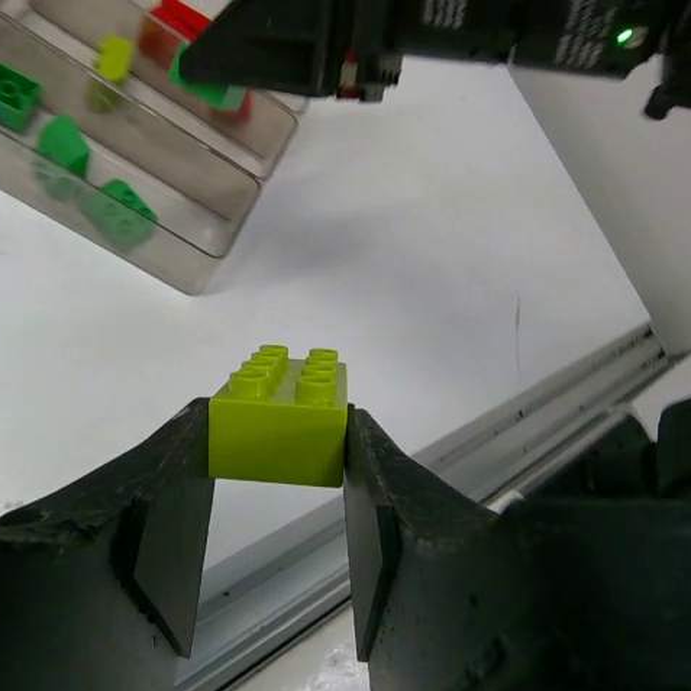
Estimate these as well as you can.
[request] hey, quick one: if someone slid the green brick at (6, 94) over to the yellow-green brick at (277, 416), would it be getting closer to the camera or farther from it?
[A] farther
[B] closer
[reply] B
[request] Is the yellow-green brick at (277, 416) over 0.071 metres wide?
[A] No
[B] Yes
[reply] A
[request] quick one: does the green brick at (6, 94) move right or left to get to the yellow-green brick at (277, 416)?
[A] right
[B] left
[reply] A
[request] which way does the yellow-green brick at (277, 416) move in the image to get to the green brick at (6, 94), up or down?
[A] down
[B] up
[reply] B
